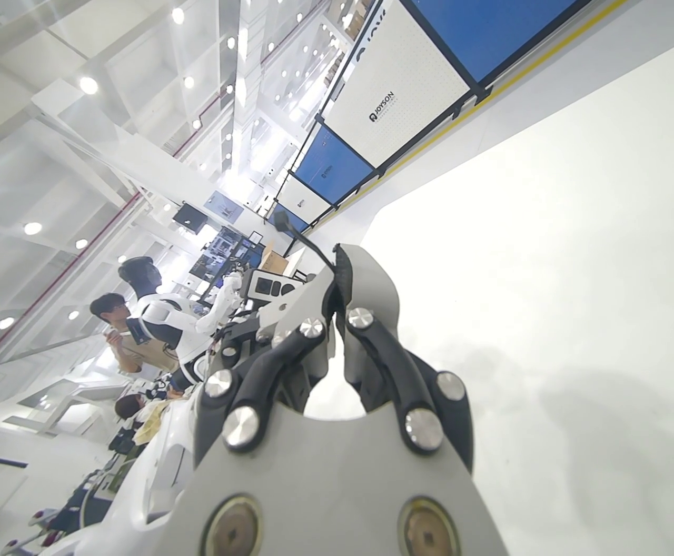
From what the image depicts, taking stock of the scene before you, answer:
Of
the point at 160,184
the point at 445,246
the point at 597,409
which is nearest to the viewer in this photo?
the point at 597,409

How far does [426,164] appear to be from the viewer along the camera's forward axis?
2.114 meters

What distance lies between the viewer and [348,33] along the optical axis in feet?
16.143

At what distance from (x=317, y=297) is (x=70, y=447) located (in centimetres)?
657.8

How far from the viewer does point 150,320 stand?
53.78 inches

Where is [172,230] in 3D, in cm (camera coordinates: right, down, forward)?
(-367.0, -76.6, 511.2)

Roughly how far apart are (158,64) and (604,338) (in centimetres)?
610.6

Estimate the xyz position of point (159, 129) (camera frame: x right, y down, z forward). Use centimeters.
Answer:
(-357.2, -266.3, 459.7)

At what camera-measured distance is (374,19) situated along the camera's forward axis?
1.861 meters

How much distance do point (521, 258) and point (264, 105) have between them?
6.548 meters

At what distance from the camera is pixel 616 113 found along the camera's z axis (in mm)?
264

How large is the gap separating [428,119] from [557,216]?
2.511 metres

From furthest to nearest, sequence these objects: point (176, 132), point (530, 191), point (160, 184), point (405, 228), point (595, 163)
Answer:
point (176, 132), point (160, 184), point (405, 228), point (530, 191), point (595, 163)

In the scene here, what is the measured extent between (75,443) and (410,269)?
655.1cm

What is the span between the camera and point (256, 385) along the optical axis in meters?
0.070

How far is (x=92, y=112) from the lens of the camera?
3.230 metres

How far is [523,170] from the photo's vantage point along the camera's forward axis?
0.335m

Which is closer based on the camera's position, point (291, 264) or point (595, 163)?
point (595, 163)

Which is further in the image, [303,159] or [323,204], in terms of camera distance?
[323,204]

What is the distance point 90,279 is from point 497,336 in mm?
6680

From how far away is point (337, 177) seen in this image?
3.529 meters

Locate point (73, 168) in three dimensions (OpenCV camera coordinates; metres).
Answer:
(-4.280, -1.537, 3.695)

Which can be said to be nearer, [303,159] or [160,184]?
[303,159]
